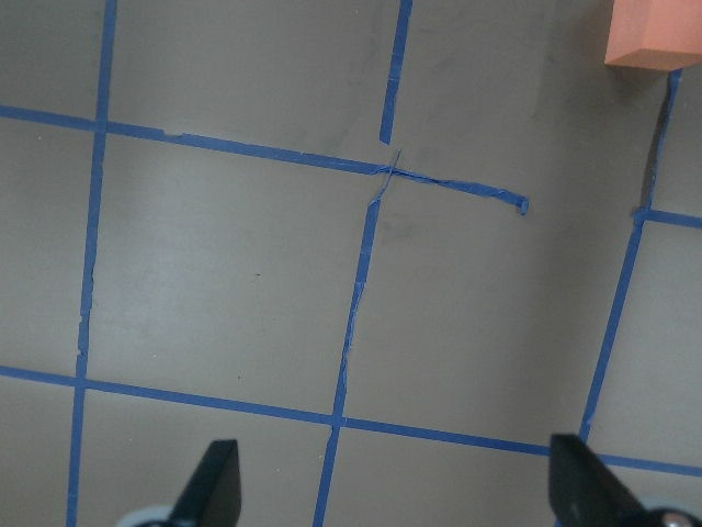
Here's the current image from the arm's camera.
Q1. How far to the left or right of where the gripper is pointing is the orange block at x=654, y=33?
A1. right 207 millimetres

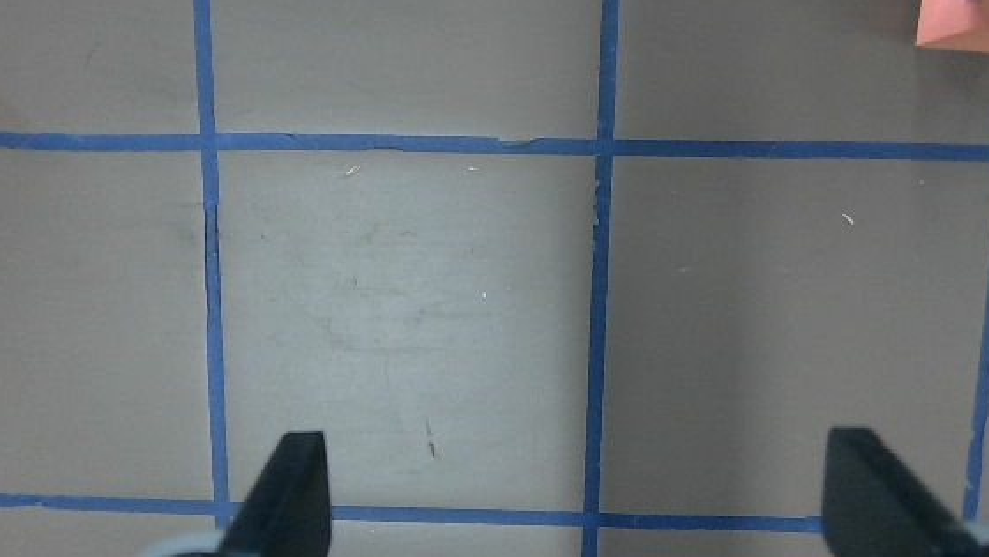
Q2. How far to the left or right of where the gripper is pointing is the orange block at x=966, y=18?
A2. right 212 millimetres

